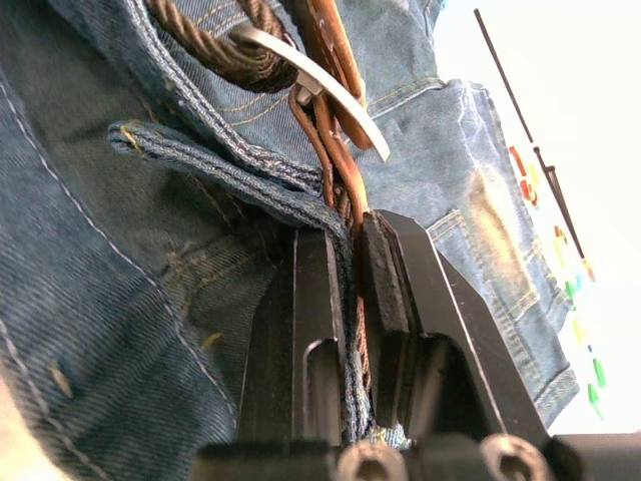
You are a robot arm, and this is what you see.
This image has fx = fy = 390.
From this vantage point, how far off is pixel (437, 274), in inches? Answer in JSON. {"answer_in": 2.7}
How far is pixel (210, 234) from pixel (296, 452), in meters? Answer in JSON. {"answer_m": 0.066}
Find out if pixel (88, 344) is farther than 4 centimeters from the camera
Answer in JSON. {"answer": true}
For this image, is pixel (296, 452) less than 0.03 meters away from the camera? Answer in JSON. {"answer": false}
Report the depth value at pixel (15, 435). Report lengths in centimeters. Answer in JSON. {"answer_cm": 7.4}
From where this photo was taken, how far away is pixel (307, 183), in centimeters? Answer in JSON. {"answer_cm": 9.1}
